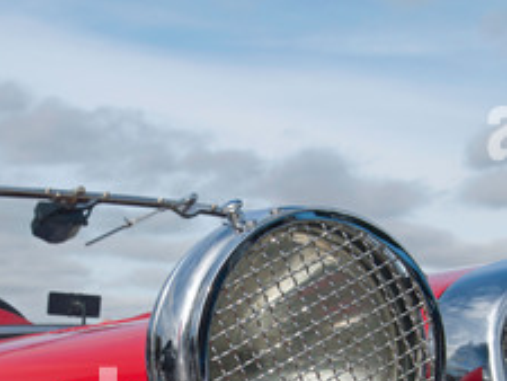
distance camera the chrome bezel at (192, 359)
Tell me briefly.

4.7 ft.

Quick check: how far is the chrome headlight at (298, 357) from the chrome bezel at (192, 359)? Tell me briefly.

approx 0.4 ft

